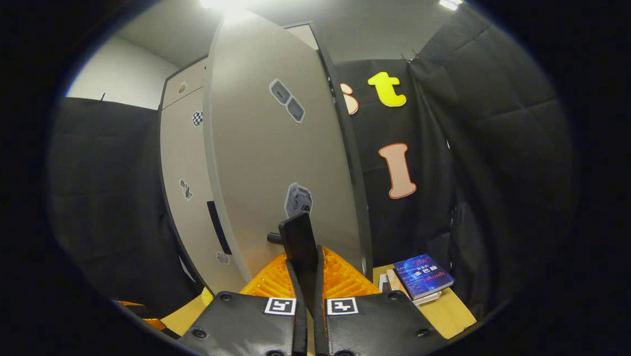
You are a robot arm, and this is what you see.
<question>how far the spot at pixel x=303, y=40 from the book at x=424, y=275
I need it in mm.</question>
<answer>The estimated distance from the book at x=424, y=275 to the spot at pixel x=303, y=40 is 917 mm.</answer>
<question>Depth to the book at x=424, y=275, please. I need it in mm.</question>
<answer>The z-distance from the camera to the book at x=424, y=275 is 476 mm.</answer>
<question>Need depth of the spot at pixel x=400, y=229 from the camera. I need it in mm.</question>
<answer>The picture puts the spot at pixel x=400, y=229 at a depth of 861 mm.</answer>
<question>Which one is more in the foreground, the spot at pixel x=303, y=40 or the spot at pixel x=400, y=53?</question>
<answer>Between the spot at pixel x=303, y=40 and the spot at pixel x=400, y=53, the one that comes first in depth is the spot at pixel x=303, y=40.</answer>
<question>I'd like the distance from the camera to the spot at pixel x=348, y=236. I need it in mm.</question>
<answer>The scene depth at the spot at pixel x=348, y=236 is 289 mm.</answer>
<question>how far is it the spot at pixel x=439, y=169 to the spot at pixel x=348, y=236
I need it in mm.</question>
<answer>The direct distance between the spot at pixel x=439, y=169 and the spot at pixel x=348, y=236 works out to 805 mm.</answer>
